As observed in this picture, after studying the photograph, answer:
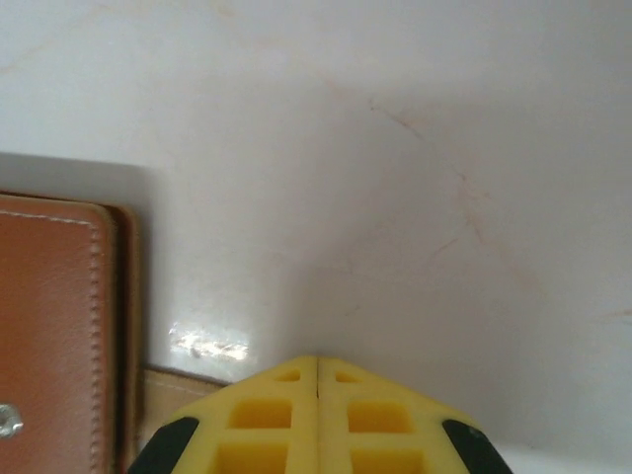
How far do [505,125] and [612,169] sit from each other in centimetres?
2.3

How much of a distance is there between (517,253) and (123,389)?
0.097 meters

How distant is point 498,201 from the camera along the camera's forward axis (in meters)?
0.081

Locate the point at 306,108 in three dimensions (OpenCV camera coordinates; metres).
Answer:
(-0.002, -0.028, 0.083)

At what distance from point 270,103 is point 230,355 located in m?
0.060

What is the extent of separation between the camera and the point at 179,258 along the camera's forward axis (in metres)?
0.093

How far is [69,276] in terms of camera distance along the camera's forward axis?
86 millimetres

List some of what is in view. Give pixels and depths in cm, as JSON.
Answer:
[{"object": "tan card", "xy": [184, 393], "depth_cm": 9.8}]

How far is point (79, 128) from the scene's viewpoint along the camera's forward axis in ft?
0.296

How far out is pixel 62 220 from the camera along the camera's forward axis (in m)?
0.083

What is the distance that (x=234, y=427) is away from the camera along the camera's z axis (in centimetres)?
6.6

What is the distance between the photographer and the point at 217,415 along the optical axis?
64 millimetres

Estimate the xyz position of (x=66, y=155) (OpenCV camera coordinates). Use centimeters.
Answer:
(-5.9, -1.9, 9.2)

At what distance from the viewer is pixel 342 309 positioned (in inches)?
3.52

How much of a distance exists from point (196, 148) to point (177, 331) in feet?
0.147
